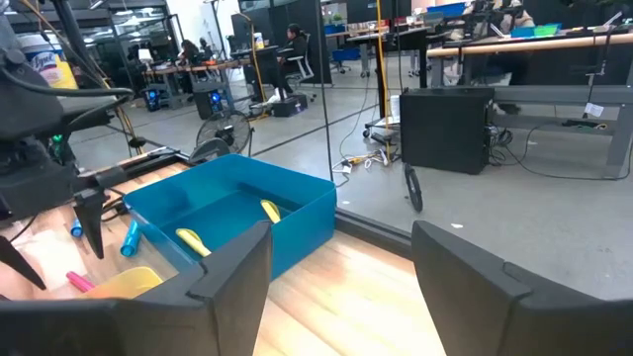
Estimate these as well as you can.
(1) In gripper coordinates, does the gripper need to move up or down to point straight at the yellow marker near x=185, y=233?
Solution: Down
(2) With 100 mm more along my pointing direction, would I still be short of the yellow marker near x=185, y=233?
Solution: Yes
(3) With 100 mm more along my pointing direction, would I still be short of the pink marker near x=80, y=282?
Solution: Yes
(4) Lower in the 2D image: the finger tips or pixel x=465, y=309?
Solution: Pixel x=465, y=309
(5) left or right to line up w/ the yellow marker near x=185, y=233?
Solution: Left
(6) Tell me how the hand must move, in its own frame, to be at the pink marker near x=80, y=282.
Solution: 29.2 cm left, 19.4 cm down, 22.0 cm forward
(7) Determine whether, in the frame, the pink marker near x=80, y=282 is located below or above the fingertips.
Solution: Below
